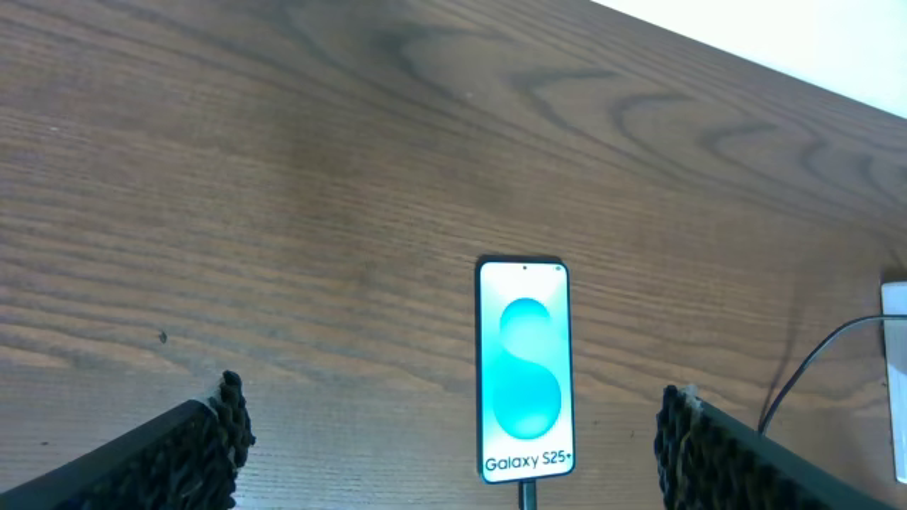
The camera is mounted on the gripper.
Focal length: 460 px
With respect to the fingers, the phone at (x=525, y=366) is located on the right.
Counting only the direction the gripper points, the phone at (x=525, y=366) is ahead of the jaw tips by 19.5 centimetres.
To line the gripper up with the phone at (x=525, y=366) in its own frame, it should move 5.0 centimetres to the right and 14.8 centimetres down.
